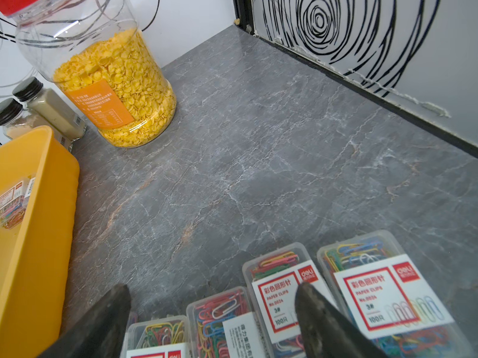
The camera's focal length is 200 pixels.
I need the distance between the fingertips and the jar located at (79, 39). No need to be exact. Answer in a sentence.
Answer:
The distance separating the jar located at (79, 39) from the fingertips is 27 cm.
